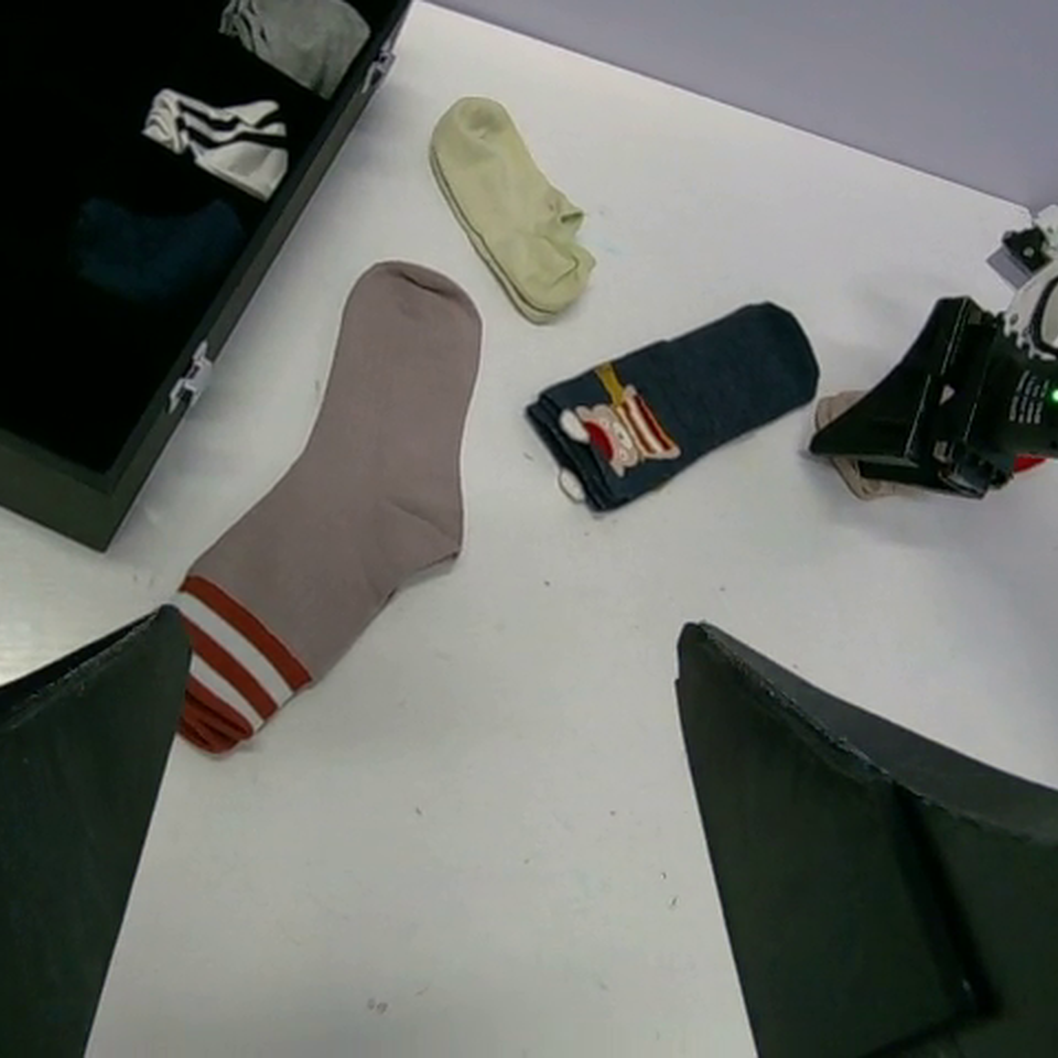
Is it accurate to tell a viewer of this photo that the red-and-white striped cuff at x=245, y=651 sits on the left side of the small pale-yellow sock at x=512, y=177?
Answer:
yes
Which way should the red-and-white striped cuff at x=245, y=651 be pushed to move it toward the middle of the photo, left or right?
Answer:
right
